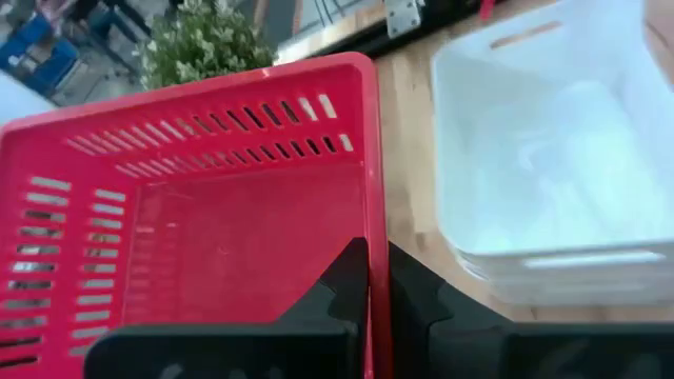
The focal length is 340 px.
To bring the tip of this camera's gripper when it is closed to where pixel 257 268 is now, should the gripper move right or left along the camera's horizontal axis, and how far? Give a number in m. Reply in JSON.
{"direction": "left", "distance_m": 0.049}

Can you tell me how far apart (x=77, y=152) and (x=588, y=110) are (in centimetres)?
37.8

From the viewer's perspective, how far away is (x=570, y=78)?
302 millimetres

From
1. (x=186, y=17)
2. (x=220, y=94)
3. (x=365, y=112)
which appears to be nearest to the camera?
(x=365, y=112)

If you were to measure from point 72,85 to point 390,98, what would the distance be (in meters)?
6.171

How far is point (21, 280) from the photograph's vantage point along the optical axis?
0.141 m

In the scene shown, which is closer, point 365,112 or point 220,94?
point 365,112

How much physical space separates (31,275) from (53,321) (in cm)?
2.3

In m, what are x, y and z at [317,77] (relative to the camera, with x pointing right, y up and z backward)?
(-0.007, 0.038, -0.111)

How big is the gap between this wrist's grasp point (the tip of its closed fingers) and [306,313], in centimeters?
5.1

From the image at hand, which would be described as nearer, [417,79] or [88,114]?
[88,114]

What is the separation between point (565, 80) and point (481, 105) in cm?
7.2

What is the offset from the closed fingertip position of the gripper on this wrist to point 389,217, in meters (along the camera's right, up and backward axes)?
(0.044, -0.008, -0.267)

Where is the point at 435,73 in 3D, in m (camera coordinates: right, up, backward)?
(0.080, 0.100, -0.283)

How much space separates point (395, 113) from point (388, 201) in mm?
138

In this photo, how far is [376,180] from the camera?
0.091m

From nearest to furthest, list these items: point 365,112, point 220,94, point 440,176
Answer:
point 365,112, point 220,94, point 440,176

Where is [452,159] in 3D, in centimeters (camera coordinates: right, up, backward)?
(8.5, 2.5, -25.9)

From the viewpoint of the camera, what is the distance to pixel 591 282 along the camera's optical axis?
198mm

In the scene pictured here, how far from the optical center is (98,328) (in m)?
0.165

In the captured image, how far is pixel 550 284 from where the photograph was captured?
206 mm

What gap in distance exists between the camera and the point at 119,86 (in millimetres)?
4221

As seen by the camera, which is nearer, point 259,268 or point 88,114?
point 88,114

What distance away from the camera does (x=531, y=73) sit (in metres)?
0.304

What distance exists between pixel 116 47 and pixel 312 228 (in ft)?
17.156

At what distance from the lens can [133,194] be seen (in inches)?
7.29

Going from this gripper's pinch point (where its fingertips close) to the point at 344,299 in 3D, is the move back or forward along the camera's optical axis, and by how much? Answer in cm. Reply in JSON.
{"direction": "back", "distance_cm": 4.4}
